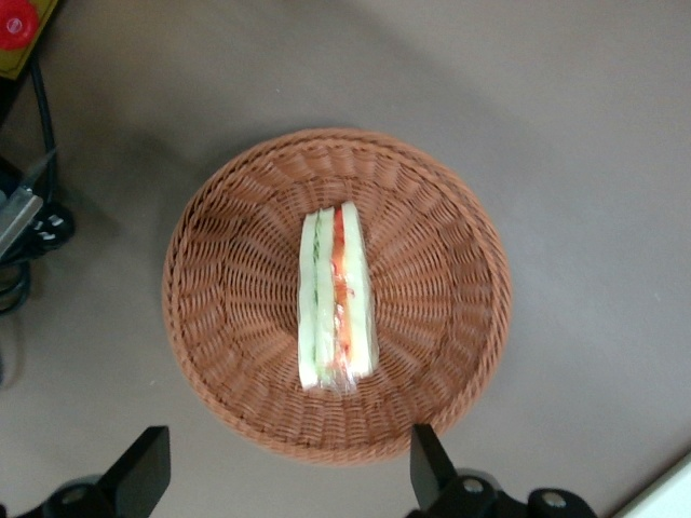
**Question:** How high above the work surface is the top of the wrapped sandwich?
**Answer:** It reaches 0.128m.

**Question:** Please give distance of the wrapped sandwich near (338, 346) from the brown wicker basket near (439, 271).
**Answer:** approx 0.139m

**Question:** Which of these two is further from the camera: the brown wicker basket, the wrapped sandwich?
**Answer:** The brown wicker basket, I'd say.

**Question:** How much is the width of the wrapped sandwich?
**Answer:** roughly 0.055m

